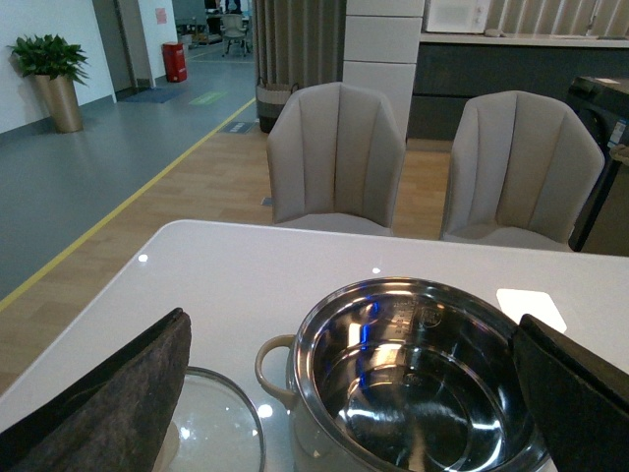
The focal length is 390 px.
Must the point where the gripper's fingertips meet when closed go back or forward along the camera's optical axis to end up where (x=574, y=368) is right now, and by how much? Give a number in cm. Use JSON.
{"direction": "back", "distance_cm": 2.3}

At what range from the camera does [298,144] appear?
140.9cm

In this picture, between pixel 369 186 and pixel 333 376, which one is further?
pixel 369 186

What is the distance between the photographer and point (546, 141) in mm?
1300

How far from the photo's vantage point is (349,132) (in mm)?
1409

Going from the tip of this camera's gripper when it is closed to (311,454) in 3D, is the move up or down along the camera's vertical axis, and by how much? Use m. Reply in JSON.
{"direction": "down", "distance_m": 0.162}

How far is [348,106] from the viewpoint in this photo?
1392mm

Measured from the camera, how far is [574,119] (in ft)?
4.144

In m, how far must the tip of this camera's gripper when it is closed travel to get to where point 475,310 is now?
0.363

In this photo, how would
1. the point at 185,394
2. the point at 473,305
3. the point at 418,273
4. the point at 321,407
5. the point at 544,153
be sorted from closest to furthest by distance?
the point at 321,407 < the point at 473,305 < the point at 185,394 < the point at 418,273 < the point at 544,153

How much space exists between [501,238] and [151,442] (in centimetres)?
147.1

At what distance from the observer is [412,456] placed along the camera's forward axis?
0.379m

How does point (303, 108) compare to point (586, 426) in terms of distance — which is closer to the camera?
point (586, 426)

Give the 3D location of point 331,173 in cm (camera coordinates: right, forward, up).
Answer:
(6.9, 148.8, 26.1)

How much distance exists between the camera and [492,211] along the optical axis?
4.712 ft

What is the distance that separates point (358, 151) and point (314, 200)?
9.77 inches

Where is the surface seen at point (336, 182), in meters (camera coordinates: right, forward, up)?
(0.089, 1.504, 0.229)

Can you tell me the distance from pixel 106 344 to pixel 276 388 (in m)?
0.347

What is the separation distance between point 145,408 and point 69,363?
563 millimetres

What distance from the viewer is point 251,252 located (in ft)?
2.549

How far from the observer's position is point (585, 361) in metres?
0.079

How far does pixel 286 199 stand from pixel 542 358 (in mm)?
1388

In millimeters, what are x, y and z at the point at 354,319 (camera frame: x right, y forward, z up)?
(45, 436, -85)

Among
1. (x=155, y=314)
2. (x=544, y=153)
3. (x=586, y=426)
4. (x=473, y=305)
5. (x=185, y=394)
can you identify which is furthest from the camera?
(x=544, y=153)

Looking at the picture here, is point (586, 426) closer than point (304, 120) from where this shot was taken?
Yes

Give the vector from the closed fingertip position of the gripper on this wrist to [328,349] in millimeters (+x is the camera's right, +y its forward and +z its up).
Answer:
(8, 319, -93)

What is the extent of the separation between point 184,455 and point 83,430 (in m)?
0.427
